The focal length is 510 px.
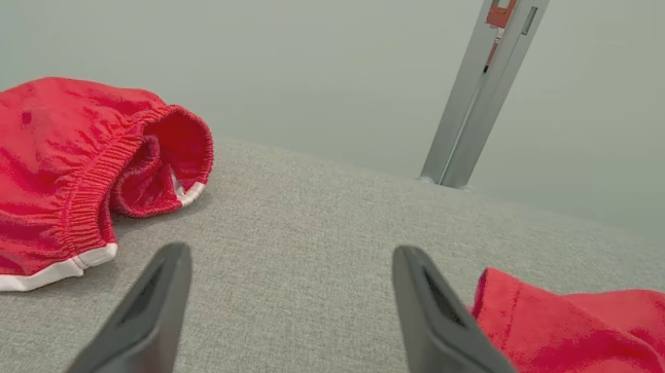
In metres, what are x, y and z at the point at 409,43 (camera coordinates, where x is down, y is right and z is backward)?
(-0.192, 0.101, -0.712)

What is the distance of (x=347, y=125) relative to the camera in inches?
30.23

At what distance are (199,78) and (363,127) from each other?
254mm

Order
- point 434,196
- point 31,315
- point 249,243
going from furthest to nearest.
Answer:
point 434,196 > point 249,243 > point 31,315

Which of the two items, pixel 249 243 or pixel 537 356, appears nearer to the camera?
pixel 537 356

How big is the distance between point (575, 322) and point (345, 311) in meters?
0.112

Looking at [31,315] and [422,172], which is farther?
[422,172]

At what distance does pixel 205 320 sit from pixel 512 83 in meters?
0.608

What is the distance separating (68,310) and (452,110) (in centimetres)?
62.2

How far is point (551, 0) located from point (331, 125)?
319 mm

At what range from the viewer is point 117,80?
75.0 centimetres

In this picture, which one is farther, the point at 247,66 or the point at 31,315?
the point at 247,66

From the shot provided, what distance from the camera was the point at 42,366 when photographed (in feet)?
0.665

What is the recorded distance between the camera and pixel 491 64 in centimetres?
72.1

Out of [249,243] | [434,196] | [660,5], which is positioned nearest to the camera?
[249,243]

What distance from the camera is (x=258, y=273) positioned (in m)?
0.286

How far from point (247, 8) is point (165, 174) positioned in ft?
1.428

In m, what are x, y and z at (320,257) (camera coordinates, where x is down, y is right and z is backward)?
(0.044, -0.007, -0.315)

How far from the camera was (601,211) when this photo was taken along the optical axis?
2.635 feet

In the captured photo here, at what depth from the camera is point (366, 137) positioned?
2.540 ft

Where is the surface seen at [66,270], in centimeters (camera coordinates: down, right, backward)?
(4.1, -13.0, -23.3)

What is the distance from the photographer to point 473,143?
77.1cm

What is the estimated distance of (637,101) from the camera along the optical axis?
0.730 metres
